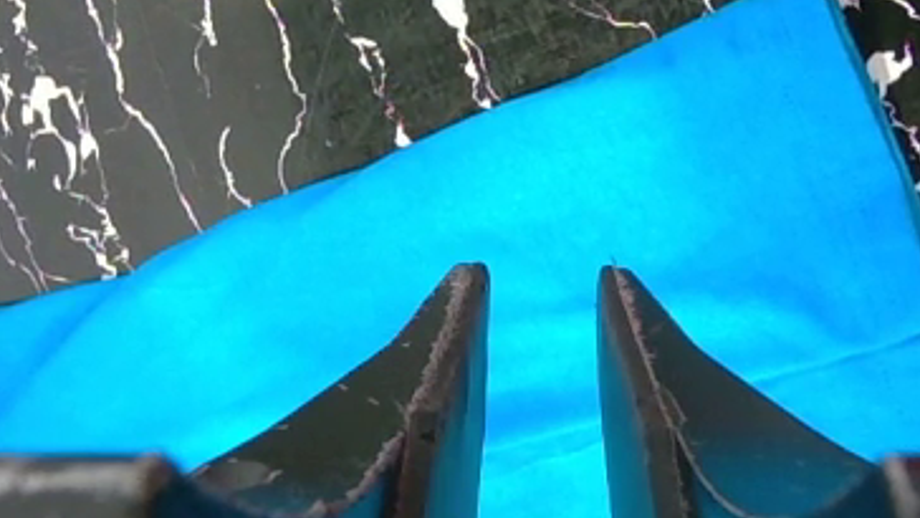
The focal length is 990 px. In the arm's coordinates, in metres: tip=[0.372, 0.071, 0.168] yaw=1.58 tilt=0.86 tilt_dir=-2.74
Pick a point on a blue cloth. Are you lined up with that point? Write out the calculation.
Blue cloth: at (724, 162)
Where the gripper would land if lowered straight down: (753, 180)
Error right in the image ≈ -0.008 m
Error up in the image ≈ 0.005 m
Image right, in the arm's axes = (cos(yaw), sin(yaw)) = (cos(1.58), sin(1.58)) = (-0.009, 1.000)
Image up, in the arm's axes = (-sin(yaw), cos(yaw)) = (-1.000, -0.009)
Move = error right × image right + error up × image up = -0.008 × (-0.009, 1.000) + 0.005 × (-1.000, -0.009) = (-0.005, -0.008) m
Goal = tip + move = (0.372, 0.071) + (-0.005, -0.008) = (0.367, 0.063) m
Distance to move = √((-0.005)² + (-0.008)²) = 0.009 m
Lined up (within 0.02 m)? 0.009 < 0.02, so yes
